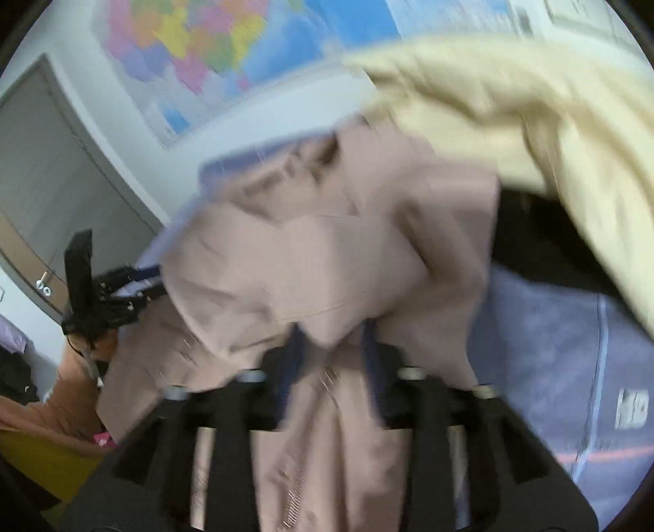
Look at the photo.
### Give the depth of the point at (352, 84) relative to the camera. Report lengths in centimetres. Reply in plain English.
The point at (352, 84) is at a depth of 22.8 centimetres.

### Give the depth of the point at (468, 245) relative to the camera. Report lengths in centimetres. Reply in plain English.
The point at (468, 245) is at a depth of 11.8 centimetres.

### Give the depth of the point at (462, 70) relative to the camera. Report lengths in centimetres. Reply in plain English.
The point at (462, 70) is at a depth of 10.3 centimetres.

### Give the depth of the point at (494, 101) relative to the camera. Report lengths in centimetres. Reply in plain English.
The point at (494, 101) is at a depth of 10.1 centimetres.

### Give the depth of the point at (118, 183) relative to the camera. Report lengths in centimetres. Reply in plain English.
The point at (118, 183) is at a depth of 96.5 centimetres.

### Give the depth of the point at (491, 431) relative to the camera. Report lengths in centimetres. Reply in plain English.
The point at (491, 431) is at a depth of 4.7 centimetres.

